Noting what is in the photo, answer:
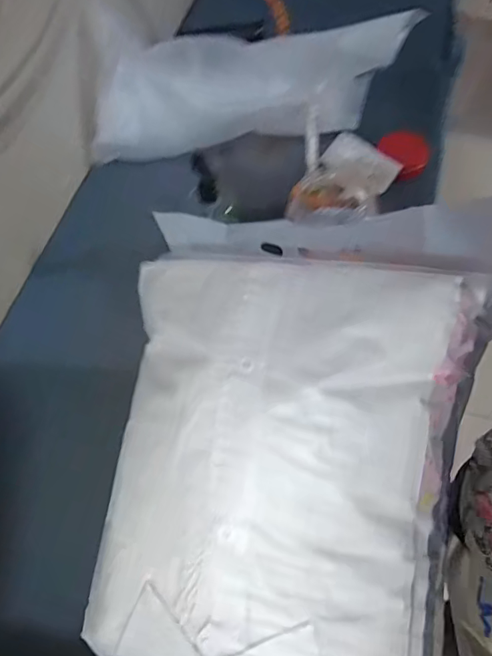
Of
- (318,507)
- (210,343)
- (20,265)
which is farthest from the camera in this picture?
(20,265)

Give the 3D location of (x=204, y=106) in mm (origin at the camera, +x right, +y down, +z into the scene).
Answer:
(-64, -343, 772)

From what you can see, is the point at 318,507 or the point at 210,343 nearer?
the point at 318,507

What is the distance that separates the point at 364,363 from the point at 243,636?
0.190 metres

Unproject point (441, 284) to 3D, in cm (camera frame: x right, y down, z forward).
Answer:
(12.4, -2.7, 30.5)

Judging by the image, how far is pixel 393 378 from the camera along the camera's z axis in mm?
303

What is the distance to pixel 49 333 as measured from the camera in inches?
29.55

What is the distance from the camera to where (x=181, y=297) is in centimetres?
36.0

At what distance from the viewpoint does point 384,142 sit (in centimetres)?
81.6

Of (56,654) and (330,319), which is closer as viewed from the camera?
(330,319)

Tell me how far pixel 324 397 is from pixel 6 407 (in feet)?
1.965

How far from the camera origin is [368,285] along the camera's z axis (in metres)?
0.312

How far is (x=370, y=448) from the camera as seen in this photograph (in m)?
0.297

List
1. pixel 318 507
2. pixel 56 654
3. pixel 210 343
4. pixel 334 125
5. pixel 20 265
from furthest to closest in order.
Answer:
pixel 334 125, pixel 20 265, pixel 56 654, pixel 210 343, pixel 318 507

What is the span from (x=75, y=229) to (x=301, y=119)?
42.7 centimetres

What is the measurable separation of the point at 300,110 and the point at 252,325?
24.80 inches

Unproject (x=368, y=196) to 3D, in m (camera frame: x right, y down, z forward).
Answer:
(0.206, -0.219, 0.817)

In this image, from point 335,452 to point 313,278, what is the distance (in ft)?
0.381

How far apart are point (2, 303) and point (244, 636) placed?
58.7 centimetres

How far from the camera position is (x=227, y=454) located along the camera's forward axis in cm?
30.3

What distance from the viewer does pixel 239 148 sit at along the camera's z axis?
87.0 centimetres

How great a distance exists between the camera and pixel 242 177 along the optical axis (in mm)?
893

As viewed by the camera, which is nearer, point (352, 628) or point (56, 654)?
point (352, 628)
